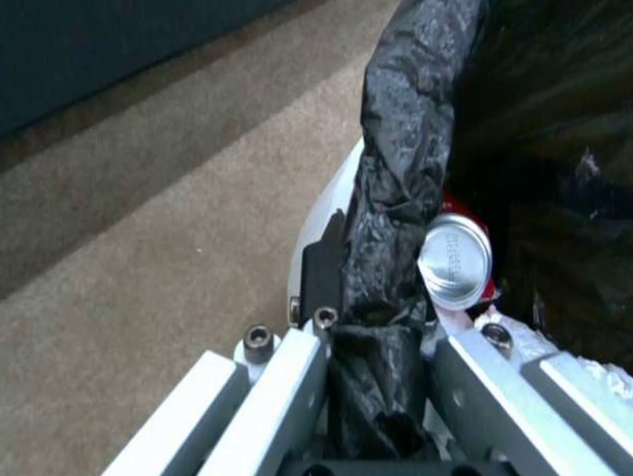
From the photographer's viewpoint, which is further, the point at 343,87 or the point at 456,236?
the point at 343,87

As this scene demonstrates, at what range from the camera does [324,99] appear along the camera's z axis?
627 millimetres

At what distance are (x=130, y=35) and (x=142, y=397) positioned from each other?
0.289 m

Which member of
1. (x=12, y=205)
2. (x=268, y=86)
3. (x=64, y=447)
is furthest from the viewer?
(x=268, y=86)

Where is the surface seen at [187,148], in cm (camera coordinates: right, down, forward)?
(-19.3, -10.1, 51.1)

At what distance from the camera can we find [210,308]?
44.4cm

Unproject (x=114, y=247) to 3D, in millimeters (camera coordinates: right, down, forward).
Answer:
(-259, 9, 434)

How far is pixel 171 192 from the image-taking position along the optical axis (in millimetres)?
481

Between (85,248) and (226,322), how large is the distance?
0.189 m

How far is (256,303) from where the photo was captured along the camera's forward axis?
463 millimetres

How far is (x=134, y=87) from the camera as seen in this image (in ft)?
1.709

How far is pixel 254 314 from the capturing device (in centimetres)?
45.7

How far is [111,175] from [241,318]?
233 millimetres

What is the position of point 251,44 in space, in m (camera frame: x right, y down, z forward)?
(-0.118, -0.265, 0.619)

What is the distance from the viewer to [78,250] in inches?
16.57

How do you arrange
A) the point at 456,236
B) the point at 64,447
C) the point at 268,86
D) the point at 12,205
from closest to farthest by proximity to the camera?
1. the point at 456,236
2. the point at 64,447
3. the point at 12,205
4. the point at 268,86

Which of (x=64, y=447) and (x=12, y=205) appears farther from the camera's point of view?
(x=12, y=205)

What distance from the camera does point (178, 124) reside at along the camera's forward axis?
0.521m

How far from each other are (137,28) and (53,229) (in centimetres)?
24.9

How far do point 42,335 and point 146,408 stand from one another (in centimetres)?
13.2

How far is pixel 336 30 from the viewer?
70.2 centimetres

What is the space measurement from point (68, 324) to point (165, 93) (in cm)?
28.6

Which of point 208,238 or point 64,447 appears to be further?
point 208,238
